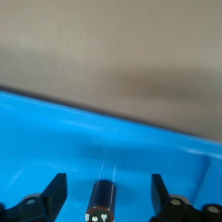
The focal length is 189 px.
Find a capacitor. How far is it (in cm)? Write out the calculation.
Location: (102, 204)
Opposite edges: (88, 203), (114, 205)
Size in pixels = sqrt((114 - 88)**2 + (205 - 203)**2) = 26 px
Physical size ~ 2.8 cm
Distance = focal length * physical size / size in pixels = 189 * 2.8 / 26 = 20.4 cm
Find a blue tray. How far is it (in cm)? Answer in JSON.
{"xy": [21, 143], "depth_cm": 22.5}
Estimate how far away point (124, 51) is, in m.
0.197
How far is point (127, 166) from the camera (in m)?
0.228
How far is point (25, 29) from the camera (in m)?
0.195
